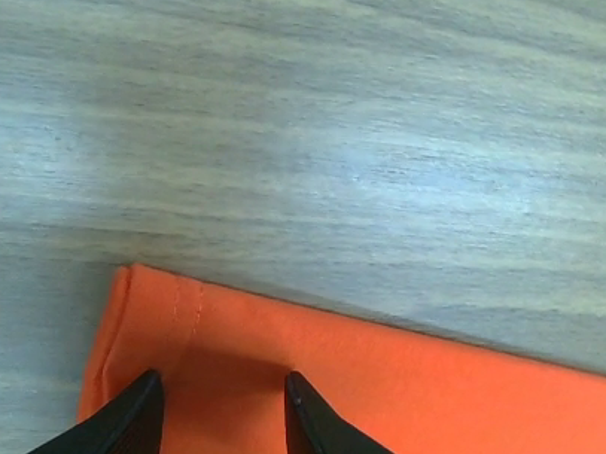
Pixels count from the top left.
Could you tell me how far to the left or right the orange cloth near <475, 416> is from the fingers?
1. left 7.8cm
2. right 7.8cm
2

